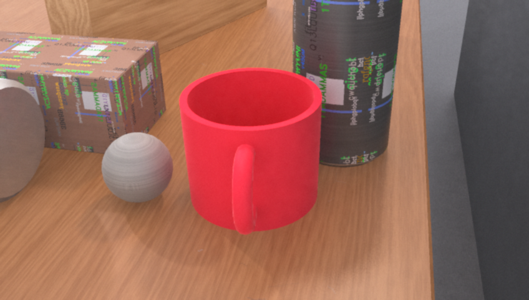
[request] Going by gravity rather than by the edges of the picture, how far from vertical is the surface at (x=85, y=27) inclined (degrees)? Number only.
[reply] 0
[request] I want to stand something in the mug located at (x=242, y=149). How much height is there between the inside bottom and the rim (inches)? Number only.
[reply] 2.5
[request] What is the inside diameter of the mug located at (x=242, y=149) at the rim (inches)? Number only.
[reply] 2.8
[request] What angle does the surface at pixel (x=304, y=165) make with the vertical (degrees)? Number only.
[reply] 1
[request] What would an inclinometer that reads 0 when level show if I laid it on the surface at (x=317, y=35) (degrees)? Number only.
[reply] 90
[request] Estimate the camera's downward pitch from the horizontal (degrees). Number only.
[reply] 31
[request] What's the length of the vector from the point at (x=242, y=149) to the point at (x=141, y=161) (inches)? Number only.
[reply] 2.8
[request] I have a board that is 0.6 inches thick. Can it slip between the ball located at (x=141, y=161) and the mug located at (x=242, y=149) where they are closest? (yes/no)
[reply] no
